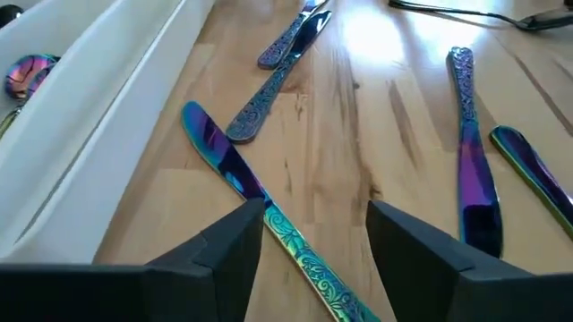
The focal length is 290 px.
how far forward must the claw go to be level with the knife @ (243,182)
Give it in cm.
5.3
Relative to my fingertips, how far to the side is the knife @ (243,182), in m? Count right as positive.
-0.036
